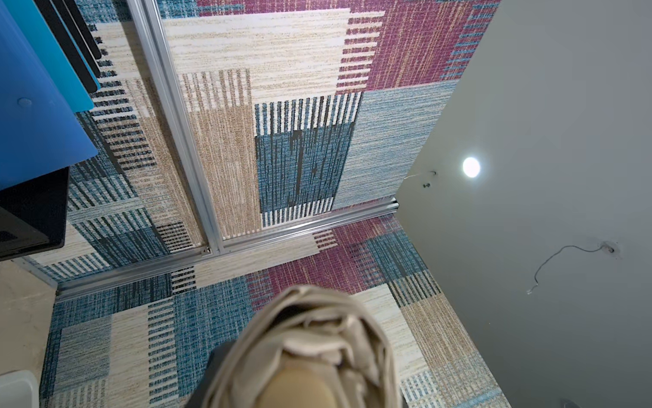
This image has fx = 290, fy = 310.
The estimated depth of the spot at 418,139 from the camera is 29.1 in.
The distance separating the spot at 16,272 and the spot at 377,406 is roughly 30.2 in.
Of the two, the spot at 37,18 and the spot at 377,406, the farther is the spot at 37,18.
